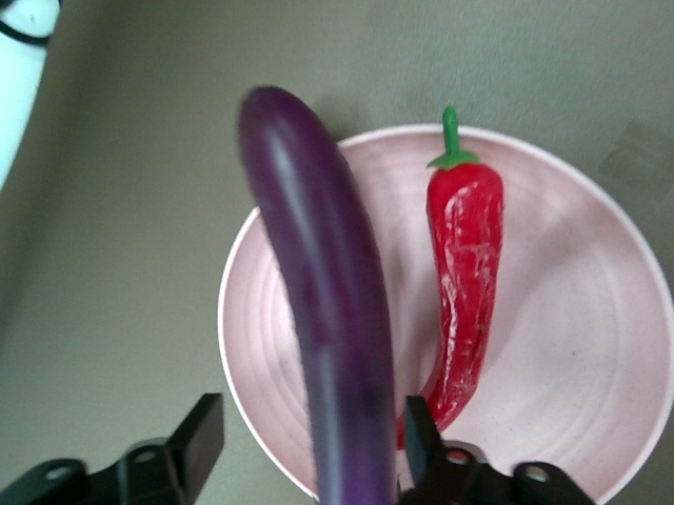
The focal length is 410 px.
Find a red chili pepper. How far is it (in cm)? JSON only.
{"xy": [463, 275], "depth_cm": 15.8}
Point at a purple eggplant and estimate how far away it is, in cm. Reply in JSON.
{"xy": [316, 295], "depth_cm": 14.1}
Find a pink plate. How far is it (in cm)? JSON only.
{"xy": [579, 337], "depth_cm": 17.6}
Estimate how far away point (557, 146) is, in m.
0.17
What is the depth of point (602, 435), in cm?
17.3
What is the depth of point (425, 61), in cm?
17.7
